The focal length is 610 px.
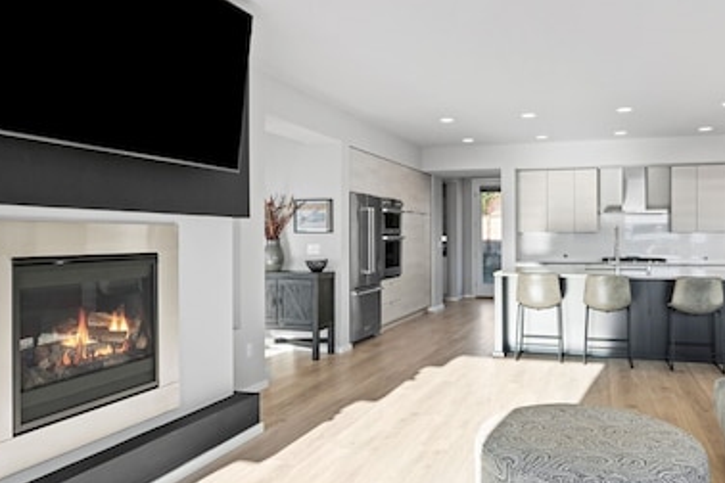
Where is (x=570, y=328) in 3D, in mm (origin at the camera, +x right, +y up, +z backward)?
(2178, -910, -6138)

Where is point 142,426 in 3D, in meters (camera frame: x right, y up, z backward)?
(-1.09, -0.93, -3.20)

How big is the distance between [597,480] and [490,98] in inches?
181

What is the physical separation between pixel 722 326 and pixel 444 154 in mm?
4794

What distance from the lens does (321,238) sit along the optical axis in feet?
22.0

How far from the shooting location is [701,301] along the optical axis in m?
5.24

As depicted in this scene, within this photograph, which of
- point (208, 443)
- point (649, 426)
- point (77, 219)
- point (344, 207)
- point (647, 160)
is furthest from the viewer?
point (647, 160)

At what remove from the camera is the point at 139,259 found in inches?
127

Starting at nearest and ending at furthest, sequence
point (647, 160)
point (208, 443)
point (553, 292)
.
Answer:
point (208, 443)
point (553, 292)
point (647, 160)

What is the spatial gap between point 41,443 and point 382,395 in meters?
2.49

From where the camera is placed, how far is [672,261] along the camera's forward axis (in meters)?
8.15

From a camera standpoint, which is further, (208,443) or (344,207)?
(344,207)

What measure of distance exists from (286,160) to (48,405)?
4.54 m

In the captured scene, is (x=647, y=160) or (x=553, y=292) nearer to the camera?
(x=553, y=292)

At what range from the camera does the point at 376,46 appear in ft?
14.6

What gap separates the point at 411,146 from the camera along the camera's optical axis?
8.89 m

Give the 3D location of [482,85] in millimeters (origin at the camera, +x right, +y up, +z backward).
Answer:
(1095, 1406, -5440)

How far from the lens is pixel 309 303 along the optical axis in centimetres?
626

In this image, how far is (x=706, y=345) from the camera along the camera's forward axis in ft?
18.4

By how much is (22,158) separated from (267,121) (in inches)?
129

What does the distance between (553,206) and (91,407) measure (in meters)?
7.01

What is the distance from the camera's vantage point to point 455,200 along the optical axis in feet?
38.9

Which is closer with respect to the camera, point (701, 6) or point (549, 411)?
point (549, 411)
